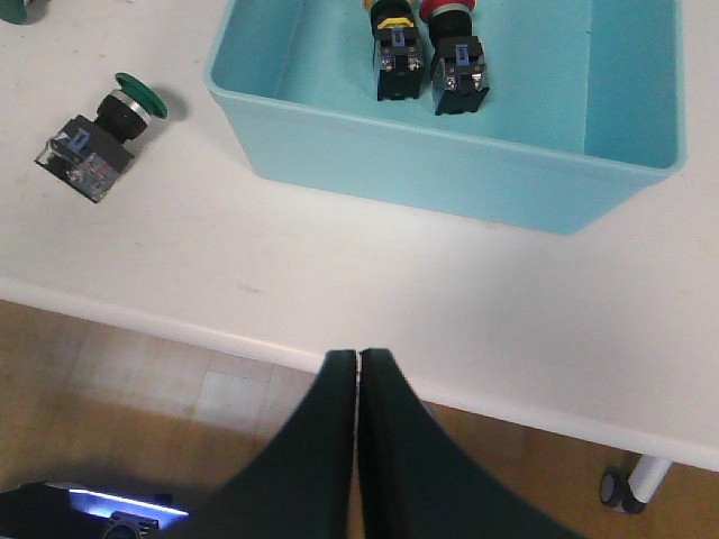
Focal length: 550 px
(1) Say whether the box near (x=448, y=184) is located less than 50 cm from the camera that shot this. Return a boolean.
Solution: True
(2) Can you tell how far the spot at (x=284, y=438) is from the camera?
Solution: Approximately 7.9 cm
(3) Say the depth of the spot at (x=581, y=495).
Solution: Approximately 107.9 cm
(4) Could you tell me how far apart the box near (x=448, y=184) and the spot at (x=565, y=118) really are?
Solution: Approximately 12.7 cm
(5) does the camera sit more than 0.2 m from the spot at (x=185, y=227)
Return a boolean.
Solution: True
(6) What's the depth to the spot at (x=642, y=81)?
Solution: Approximately 32.6 cm
